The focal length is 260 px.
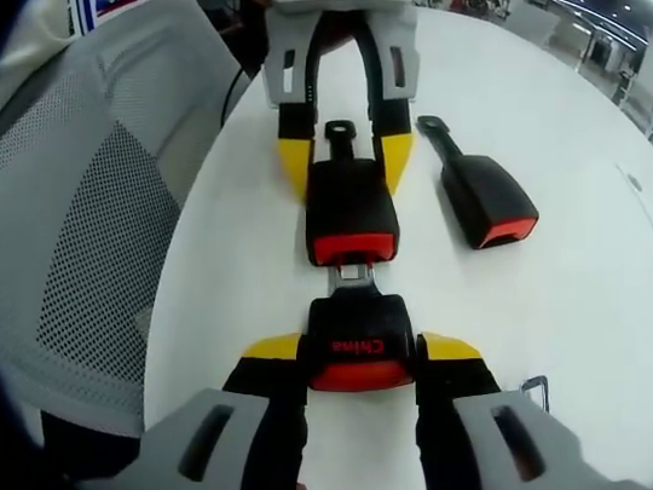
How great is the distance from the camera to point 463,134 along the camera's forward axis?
222mm

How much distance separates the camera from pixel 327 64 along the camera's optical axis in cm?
34.5

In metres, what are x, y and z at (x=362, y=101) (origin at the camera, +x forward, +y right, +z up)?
(0.266, 0.039, 0.168)

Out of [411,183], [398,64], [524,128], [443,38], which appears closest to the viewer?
[398,64]

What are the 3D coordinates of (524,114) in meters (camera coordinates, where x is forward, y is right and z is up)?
(0.250, 0.279, 0.185)

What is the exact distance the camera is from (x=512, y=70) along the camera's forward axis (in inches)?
13.65

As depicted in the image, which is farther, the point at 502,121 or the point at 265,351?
the point at 502,121

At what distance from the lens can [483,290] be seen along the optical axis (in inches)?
5.52

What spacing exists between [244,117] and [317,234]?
213 mm

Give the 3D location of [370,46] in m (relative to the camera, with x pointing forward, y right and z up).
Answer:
(0.118, 0.023, 0.117)

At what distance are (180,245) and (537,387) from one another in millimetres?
265

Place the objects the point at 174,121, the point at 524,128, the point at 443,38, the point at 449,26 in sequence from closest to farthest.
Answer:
the point at 524,128 < the point at 174,121 < the point at 443,38 < the point at 449,26

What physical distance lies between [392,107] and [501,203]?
0.093 meters

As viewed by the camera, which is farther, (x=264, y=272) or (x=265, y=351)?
(x=264, y=272)

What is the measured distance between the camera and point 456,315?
13.4 centimetres

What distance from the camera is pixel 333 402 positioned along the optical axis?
11.6 cm

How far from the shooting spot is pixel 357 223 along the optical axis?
0.135 meters

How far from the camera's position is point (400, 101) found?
0.135m

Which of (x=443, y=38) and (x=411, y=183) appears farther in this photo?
(x=443, y=38)

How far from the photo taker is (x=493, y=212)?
0.133 meters

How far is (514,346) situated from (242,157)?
0.263 meters

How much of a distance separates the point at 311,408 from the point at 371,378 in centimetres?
4.0

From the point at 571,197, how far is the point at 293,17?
0.298 m
